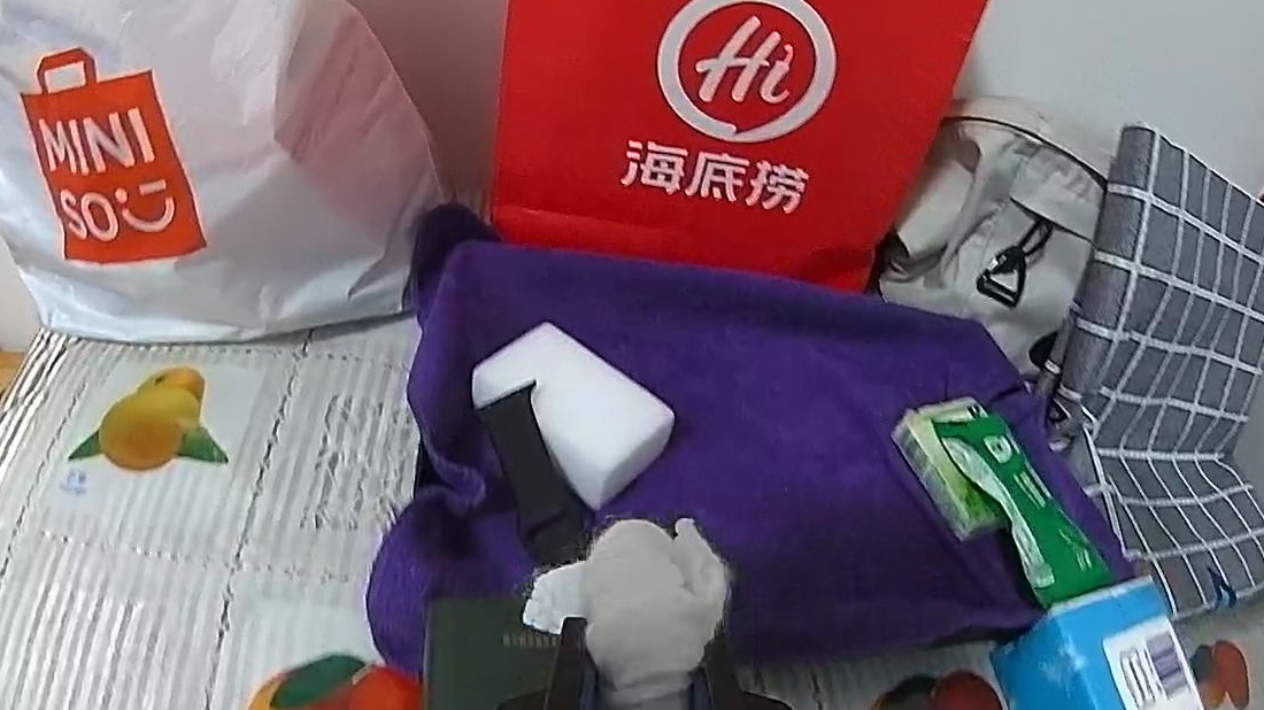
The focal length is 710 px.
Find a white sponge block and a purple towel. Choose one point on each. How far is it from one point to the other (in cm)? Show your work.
White sponge block: at (583, 410), depth ≈ 30.2 cm
Purple towel: at (767, 399), depth ≈ 37.5 cm
Gap in the image plane ≈ 9.3 cm
Depth gap = 37.5 − 30.2 = 7.3 cm
Total distance = √(gap in the image plane² + depth gap²) = √(9.3² + 7.3²) = 11.8 cm
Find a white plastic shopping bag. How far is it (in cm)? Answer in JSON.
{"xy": [192, 43], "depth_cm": 17.9}
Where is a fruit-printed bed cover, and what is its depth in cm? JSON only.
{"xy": [112, 583], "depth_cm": 23.7}
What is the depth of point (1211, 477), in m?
0.43
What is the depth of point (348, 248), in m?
0.30
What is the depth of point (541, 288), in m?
0.36
